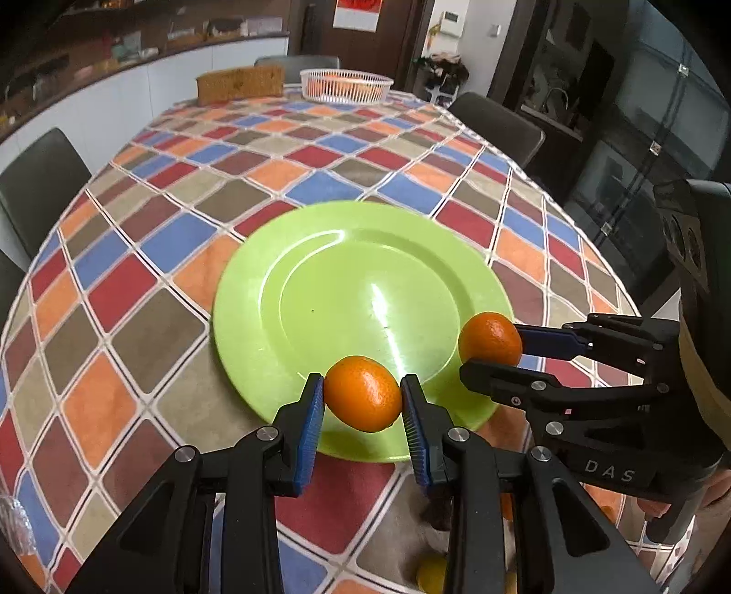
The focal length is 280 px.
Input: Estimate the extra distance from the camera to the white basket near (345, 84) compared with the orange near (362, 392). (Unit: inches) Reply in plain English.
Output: That's about 17.1 in.
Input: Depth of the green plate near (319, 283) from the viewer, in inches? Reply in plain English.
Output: I'd estimate 8.1 in.
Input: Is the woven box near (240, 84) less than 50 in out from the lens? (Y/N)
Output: Y
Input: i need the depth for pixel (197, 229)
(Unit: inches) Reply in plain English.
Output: Somewhere near 9.1 in.
